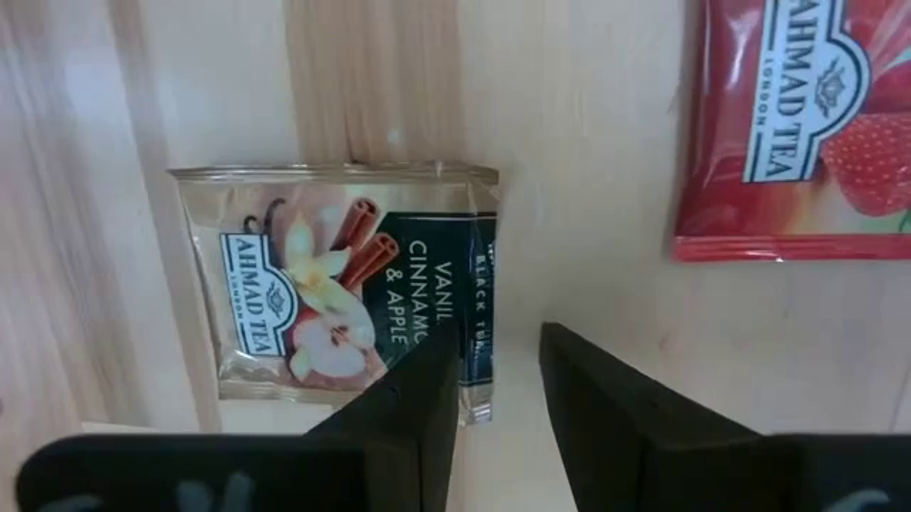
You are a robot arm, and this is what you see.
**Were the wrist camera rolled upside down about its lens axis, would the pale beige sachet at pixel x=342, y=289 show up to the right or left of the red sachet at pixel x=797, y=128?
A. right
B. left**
A

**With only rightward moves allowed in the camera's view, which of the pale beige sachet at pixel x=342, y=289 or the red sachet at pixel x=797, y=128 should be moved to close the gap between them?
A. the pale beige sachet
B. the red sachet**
A

